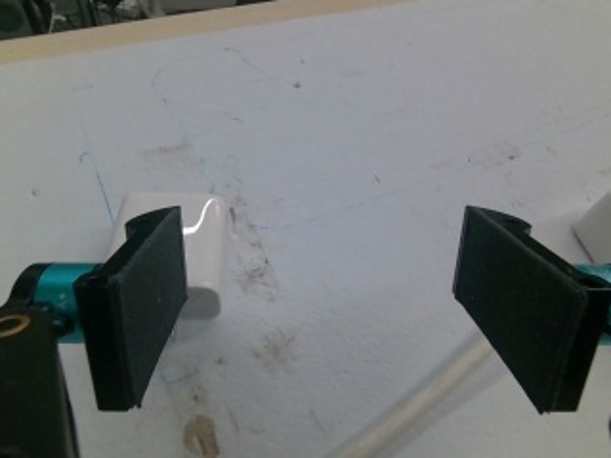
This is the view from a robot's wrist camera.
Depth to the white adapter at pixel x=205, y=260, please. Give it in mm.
approx. 164mm

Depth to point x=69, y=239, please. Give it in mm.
approx. 194mm

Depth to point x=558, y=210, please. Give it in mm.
approx. 243mm

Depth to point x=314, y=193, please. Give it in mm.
approx. 231mm

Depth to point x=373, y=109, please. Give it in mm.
approx. 286mm

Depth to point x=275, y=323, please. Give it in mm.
approx. 180mm

